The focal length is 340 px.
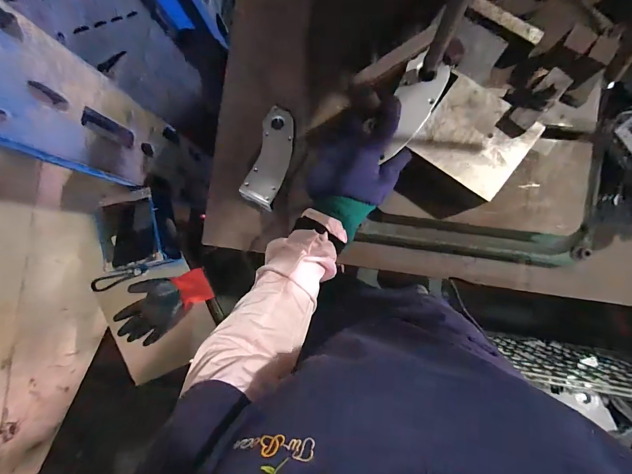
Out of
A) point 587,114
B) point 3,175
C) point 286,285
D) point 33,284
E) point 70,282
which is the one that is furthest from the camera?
point 70,282

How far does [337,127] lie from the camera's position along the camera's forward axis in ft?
1.501

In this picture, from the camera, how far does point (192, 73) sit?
924 mm

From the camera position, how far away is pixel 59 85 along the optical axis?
0.456 m

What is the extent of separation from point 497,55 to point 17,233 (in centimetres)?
86.4

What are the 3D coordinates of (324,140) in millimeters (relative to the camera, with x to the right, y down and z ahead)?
(11, -126, 455)

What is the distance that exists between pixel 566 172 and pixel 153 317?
2.586 feet

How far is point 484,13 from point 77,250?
887 mm

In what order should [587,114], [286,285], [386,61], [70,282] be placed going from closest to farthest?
1. [286,285]
2. [386,61]
3. [587,114]
4. [70,282]

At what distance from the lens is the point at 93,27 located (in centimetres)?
64.2

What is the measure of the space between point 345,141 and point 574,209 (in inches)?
14.05

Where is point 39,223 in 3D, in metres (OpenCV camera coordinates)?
(-0.550, -0.025, 0.662)

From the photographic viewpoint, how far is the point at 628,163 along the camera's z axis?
515 millimetres

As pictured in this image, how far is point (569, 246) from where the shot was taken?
530mm

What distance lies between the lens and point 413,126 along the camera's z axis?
461 mm

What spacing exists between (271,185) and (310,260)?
249 mm

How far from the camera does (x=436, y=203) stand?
1.751 feet

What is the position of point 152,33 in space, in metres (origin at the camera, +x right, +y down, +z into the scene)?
(-0.374, -0.462, 0.786)

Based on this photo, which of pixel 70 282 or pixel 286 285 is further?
pixel 70 282

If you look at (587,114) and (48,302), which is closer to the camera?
(587,114)

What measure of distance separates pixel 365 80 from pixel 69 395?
2.970 feet

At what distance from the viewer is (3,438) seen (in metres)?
0.608

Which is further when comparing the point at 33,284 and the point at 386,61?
the point at 33,284
